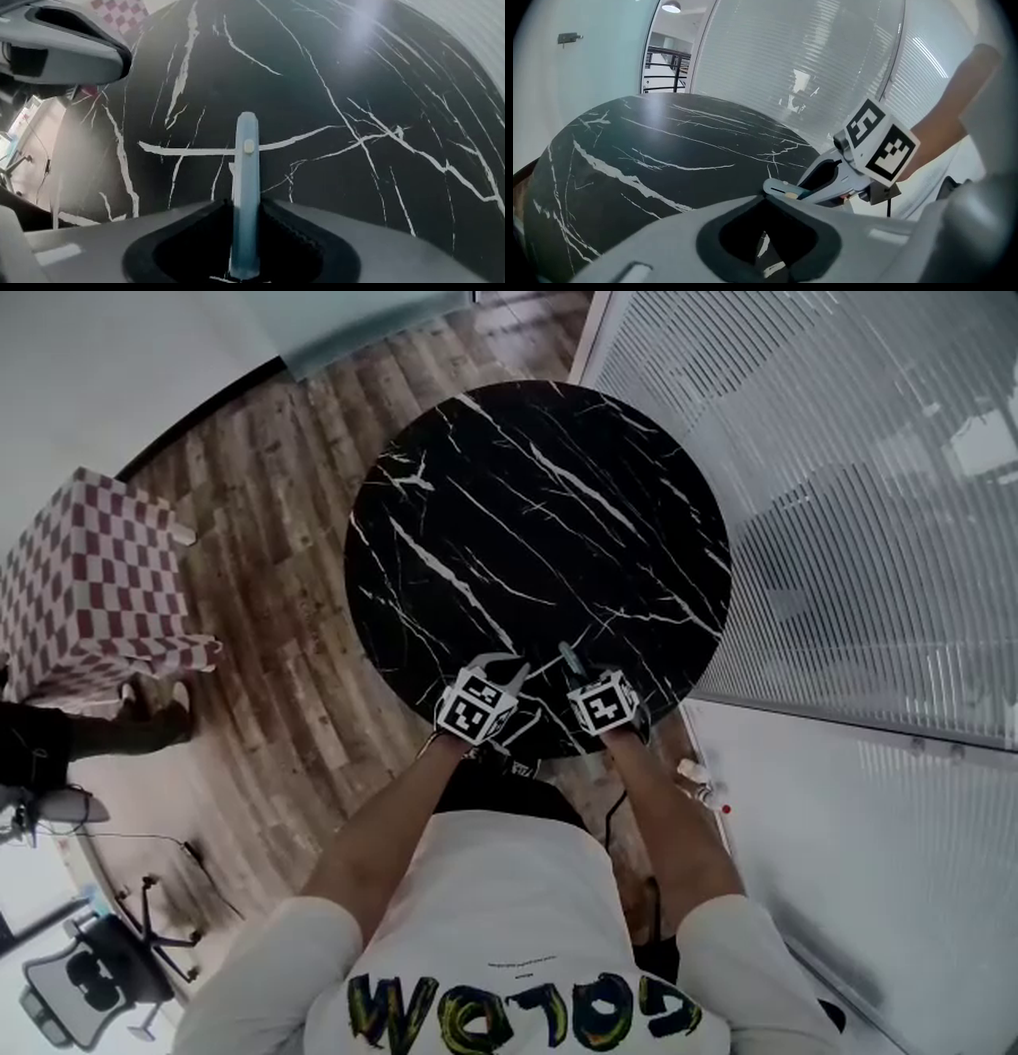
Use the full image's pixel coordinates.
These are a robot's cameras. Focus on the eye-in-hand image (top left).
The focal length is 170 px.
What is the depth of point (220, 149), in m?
0.14
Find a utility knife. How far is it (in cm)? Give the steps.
Pixel: (244, 195)
Opposite edges: (231, 195), (260, 195)
Size in the image = 260 - 231 = 29 px
Real size ~ 1.8 cm
Depth = focal length * real size / size in the image = 170 * 1.8 / 29 = 10.6 cm
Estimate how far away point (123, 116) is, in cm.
17.8
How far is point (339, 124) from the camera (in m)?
0.14
